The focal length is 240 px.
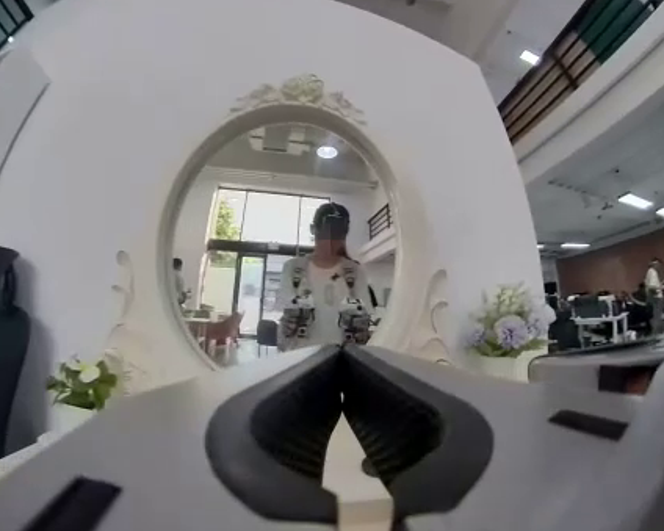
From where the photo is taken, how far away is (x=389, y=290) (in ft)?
1.484

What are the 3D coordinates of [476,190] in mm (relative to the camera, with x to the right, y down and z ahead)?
(377, -187, 535)

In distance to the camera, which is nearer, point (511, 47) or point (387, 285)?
point (387, 285)

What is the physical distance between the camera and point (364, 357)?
9.9 centimetres

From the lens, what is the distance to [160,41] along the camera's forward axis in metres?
0.461

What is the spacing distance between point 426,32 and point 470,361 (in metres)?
4.234

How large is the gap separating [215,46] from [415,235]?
2.488 ft

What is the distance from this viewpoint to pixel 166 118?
1.322 ft

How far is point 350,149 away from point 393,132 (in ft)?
0.380

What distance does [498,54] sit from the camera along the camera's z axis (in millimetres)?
2370

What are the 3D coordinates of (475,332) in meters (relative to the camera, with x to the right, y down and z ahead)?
(0.279, 0.139, 0.423)

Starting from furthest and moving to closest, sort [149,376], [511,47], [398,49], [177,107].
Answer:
[511,47]
[398,49]
[177,107]
[149,376]

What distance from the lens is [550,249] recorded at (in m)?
3.832

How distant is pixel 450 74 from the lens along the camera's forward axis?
0.613 meters

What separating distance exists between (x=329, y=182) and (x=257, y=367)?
463 millimetres

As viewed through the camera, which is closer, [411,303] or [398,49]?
[411,303]

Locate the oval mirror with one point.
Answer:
(284,242)

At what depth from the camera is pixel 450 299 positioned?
0.472 m
